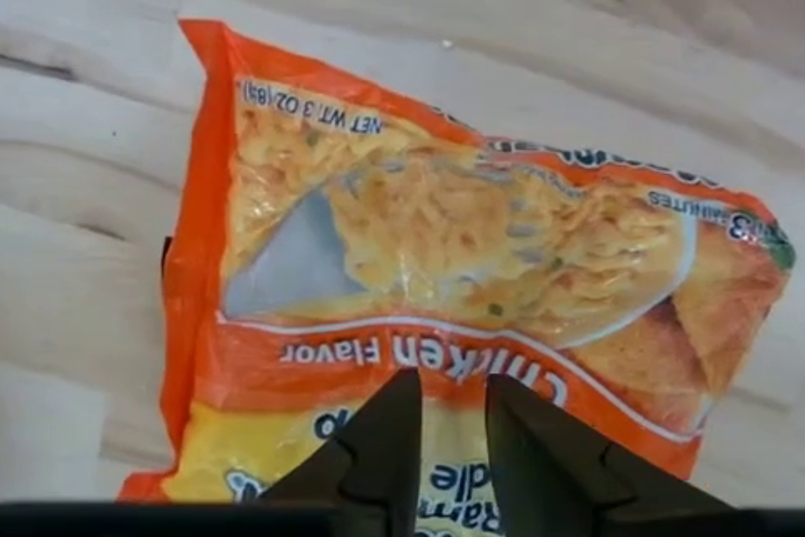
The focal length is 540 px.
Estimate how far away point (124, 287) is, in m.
0.144
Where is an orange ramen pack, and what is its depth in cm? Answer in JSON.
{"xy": [454, 317], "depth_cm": 10.9}
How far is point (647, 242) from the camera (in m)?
0.107
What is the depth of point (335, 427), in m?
0.109
